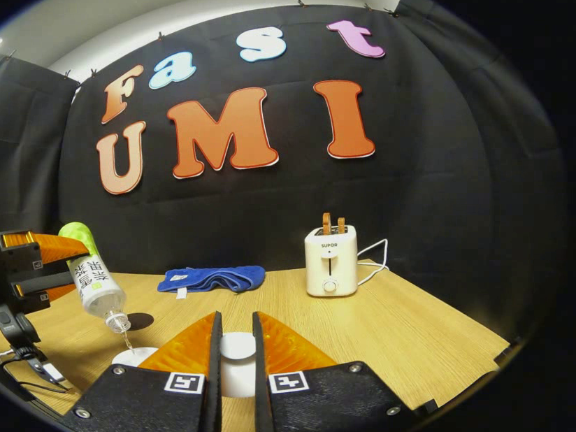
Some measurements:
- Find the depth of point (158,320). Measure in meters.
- approx. 0.409 m
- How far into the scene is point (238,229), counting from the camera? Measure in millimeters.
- approx. 727 mm
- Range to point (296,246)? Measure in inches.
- approx. 28.8 in
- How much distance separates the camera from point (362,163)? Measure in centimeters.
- approx. 65.2 cm
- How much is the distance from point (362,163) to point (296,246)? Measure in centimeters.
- approx. 36.7 cm
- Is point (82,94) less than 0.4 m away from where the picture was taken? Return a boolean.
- false
